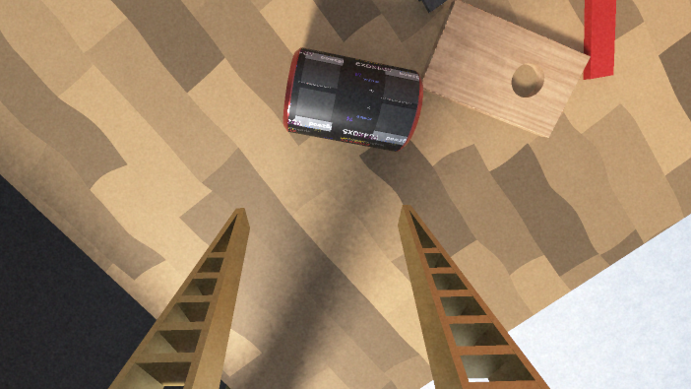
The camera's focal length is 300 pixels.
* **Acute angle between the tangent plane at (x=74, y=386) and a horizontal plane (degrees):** 90 degrees
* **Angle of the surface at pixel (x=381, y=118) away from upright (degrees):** 75 degrees
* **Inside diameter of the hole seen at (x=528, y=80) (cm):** 3.4 cm
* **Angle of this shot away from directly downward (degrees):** 18 degrees
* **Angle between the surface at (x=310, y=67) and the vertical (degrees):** 59 degrees
